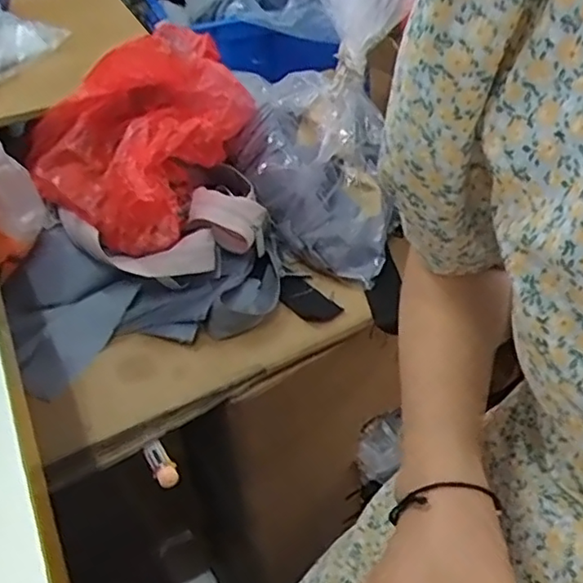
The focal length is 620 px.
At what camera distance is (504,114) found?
10.22 inches

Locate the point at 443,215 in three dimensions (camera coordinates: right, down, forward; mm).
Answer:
(78, -39, 314)

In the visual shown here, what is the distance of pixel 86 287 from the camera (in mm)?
600

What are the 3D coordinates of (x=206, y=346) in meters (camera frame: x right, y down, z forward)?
(-0.078, 0.050, 0.564)

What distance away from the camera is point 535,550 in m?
0.317

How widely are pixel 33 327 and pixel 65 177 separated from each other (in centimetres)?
14.5

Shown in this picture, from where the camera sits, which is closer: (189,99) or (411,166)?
(411,166)

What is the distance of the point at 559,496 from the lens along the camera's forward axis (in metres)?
0.327

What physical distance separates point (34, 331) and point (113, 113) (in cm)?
23.8

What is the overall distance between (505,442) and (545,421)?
3.7 centimetres

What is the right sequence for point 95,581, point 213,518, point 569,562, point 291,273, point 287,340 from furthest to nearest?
point 213,518 → point 95,581 → point 291,273 → point 287,340 → point 569,562

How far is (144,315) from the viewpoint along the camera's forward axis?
58.9cm

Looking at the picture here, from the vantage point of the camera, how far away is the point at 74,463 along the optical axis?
1.597 feet

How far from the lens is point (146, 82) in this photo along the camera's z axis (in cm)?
64.6

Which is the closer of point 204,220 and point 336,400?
point 204,220

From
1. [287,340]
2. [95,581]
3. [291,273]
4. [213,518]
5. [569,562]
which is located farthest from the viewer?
[213,518]

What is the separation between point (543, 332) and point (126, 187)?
413 mm

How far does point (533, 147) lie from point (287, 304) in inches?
14.58

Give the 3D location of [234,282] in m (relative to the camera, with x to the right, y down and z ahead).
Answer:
(-0.056, -0.008, 0.609)

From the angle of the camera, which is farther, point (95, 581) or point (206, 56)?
point (95, 581)

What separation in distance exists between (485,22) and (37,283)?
47.8 cm

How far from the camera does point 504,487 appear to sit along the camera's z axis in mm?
353

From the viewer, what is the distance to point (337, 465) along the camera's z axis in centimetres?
72.7
